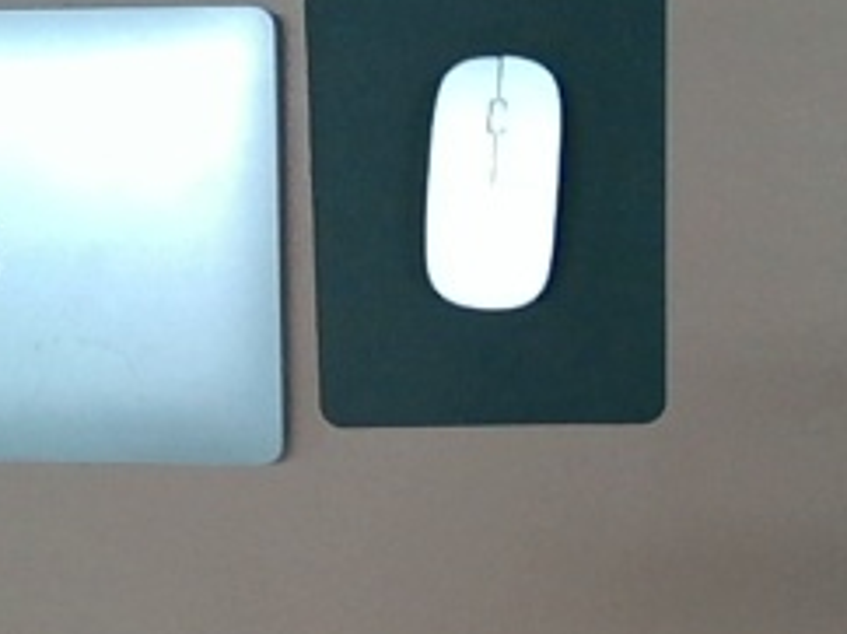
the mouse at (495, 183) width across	2 inches
